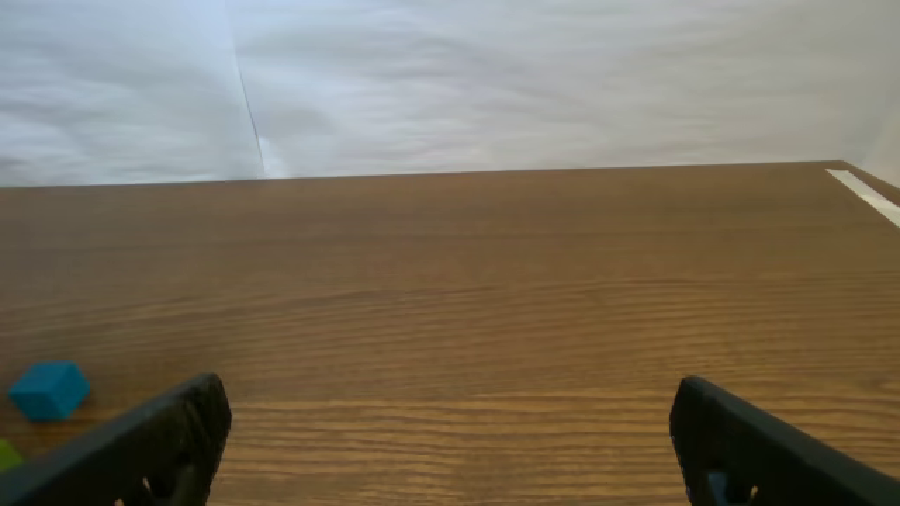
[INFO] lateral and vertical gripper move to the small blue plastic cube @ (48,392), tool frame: left 0.263 m, down 0.145 m
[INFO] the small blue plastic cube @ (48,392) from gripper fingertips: 0.332 m
